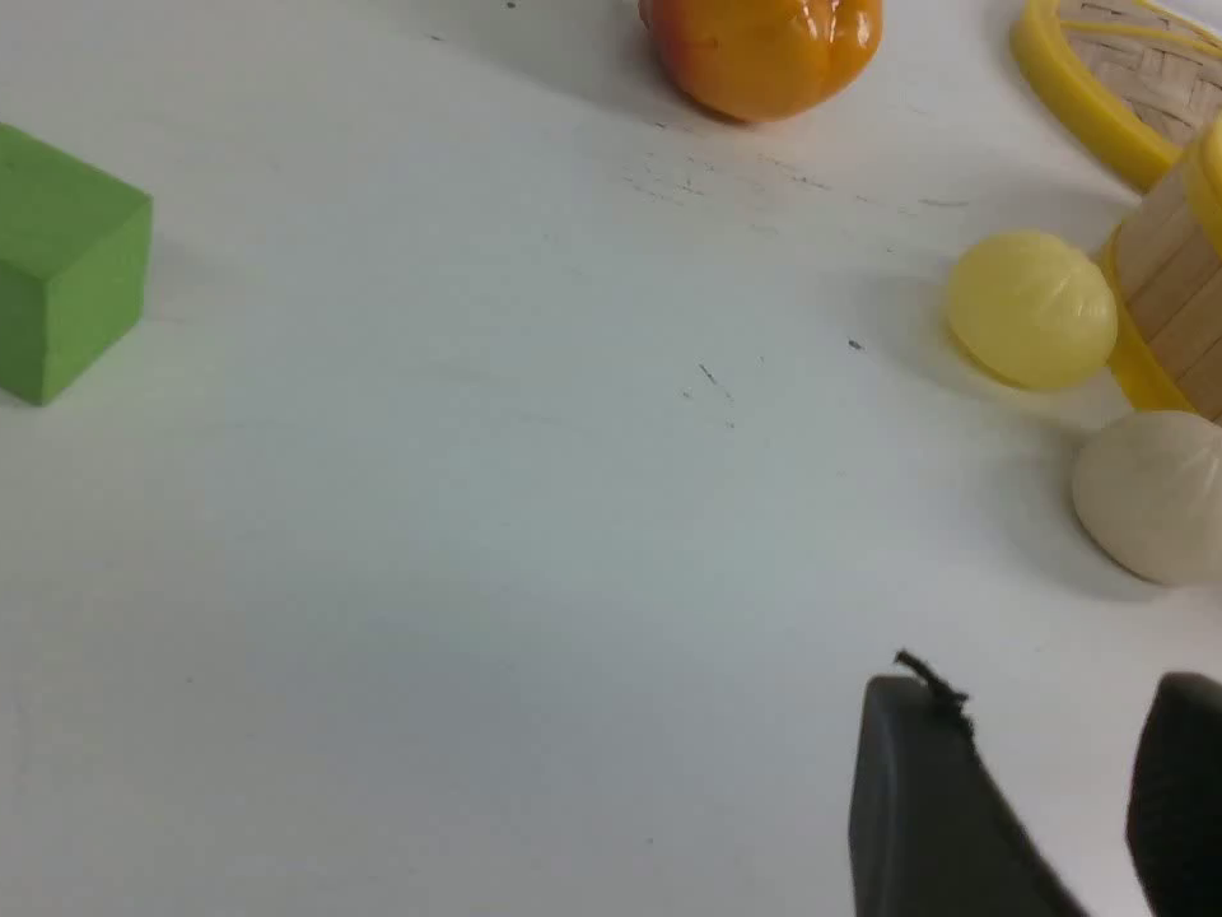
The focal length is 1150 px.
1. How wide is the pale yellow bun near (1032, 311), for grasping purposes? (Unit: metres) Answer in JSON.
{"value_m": 0.055}
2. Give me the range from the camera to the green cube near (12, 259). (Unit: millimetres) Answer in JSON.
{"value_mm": 210}
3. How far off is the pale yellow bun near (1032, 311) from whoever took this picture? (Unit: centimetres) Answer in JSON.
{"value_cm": 34.9}
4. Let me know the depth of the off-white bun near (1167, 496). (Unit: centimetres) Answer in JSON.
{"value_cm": 31.2}
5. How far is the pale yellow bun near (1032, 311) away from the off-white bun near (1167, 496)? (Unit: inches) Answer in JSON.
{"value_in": 2.8}
